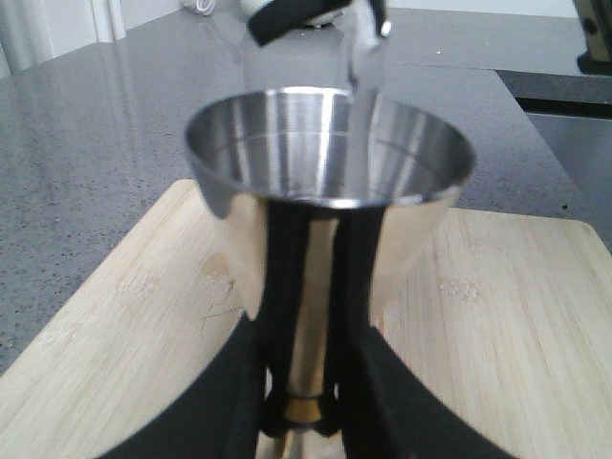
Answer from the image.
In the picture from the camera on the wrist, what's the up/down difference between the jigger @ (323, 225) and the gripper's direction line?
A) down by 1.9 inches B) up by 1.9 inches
B) up by 1.9 inches
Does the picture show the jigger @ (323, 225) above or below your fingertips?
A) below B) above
B) above
